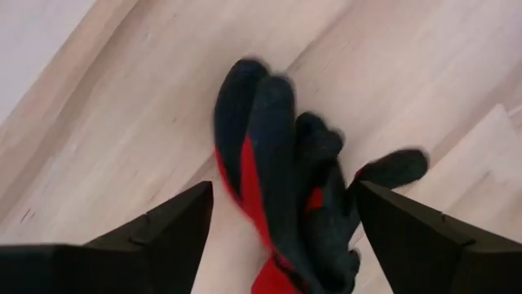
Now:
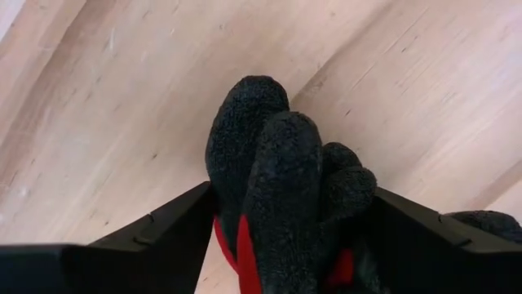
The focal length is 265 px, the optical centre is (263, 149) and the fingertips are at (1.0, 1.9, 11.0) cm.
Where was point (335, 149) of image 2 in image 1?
[309, 117]
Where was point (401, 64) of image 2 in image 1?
[352, 58]
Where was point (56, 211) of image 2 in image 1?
[96, 165]
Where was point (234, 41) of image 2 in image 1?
[233, 37]
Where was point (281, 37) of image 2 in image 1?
[266, 38]
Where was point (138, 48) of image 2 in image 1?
[166, 41]
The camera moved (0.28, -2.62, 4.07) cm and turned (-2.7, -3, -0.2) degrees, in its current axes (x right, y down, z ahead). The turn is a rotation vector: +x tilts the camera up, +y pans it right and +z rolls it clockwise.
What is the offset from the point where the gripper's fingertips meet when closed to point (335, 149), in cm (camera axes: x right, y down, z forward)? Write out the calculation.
In image 1: (309, 117)
Lens distortion: small
With the camera's turn undone = (309, 117) rotated by (2.7, 3, 0.2) degrees = (324, 104)
Disparity in y = 104 − 149 = -45 px
Pixels from centre = 104 − 149 = -45 px
Depth = (focal length × move down − pixels from centre × move ahead) / disparity = (265 × (-2.62) − (-45) × 4.07) / (-45) = (-694.3 − (-183.15)) / (-45) = -511.15 / (-45) = 11.4 cm
Right of the camera = (x − centre x) × depth / focal length = (335 − 263) × 11.4 / 265 = 3.1 cm
Down from the camera = (y − centre y) × depth / focal length = (149 − 149) × 11.4 / 265 = 0.0 cm
Offset = (right, down, depth) − fingertips = (3.1, 0.0, 11.4) − (1.0, 1.9, 11.0) = (2.1, -1.9, 0.4) cm
Is that point where the fingertips would close? maybe
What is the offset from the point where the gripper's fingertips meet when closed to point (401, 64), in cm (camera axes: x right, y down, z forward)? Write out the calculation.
In image 1: (352, 58)
Lens distortion: small
With the camera's turn undone = (352, 58) rotated by (2.7, 3, 0.2) degrees = (370, 42)
Disparity in x = 370 − 401 = -31 px
Pixels from centre = 370 − 263 = 107 px
Depth = (focal length × move right − pixels from centre × move ahead) / disparity = (265 × 0.28 − 107 × 4.07) / (-31) = (74.2 − 435.49) / (-31) = -361.29 / (-31) = 11.7 cm
Right of the camera = (x − centre x) × depth / focal length = (401 − 263) × 11.7 / 265 = 6.1 cm
Down from the camera = (y − centre y) × depth / focal length = (64 − 149) × 11.7 / 265 = -3.8 cm
Offset = (right, down, depth) − fingertips = (6.1, -3.8, 11.7) − (1.0, 1.9, 11.0) = (5.1, -5.7, 0.7) cm
Is that point where the fingertips would close? no
